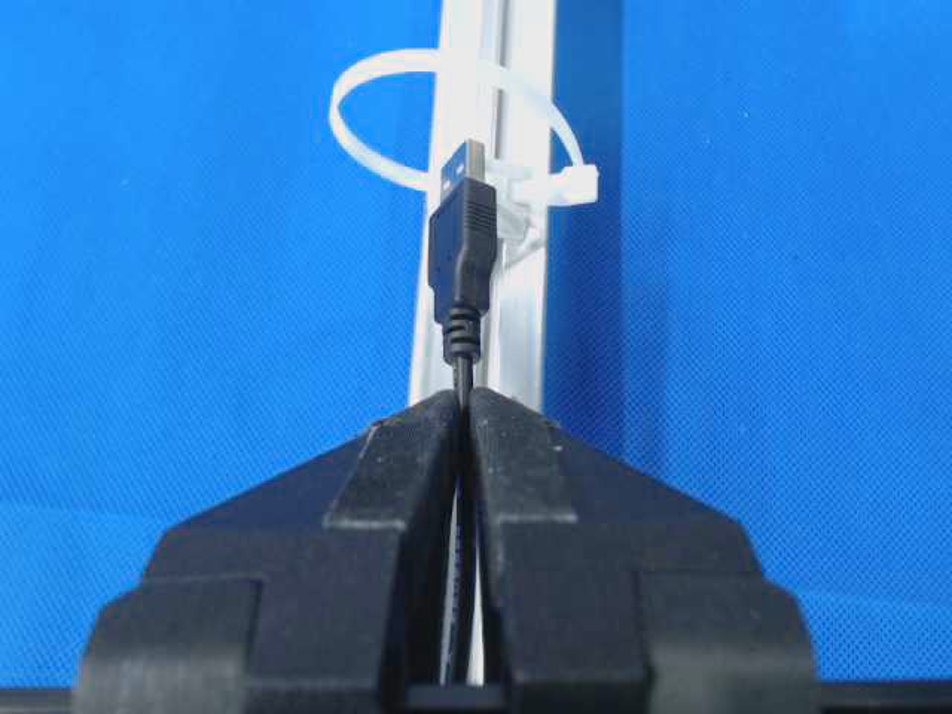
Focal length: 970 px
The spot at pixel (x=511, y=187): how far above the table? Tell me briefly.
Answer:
The spot at pixel (x=511, y=187) is 0.033 m above the table.
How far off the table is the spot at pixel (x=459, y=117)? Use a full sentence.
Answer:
Relative to the table, the height of the spot at pixel (x=459, y=117) is 0.030 m.
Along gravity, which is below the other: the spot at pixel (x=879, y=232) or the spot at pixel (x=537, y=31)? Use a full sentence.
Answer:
Of the spot at pixel (x=879, y=232) and the spot at pixel (x=537, y=31), the spot at pixel (x=879, y=232) is lower.
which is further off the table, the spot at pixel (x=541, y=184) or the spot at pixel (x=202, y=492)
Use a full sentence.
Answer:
Of the spot at pixel (x=541, y=184) and the spot at pixel (x=202, y=492), the spot at pixel (x=541, y=184) is higher.
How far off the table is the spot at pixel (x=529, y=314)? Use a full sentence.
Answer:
Relative to the table, the height of the spot at pixel (x=529, y=314) is 0.029 m.
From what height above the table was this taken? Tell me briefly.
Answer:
The camera is 0.224 m above the table.
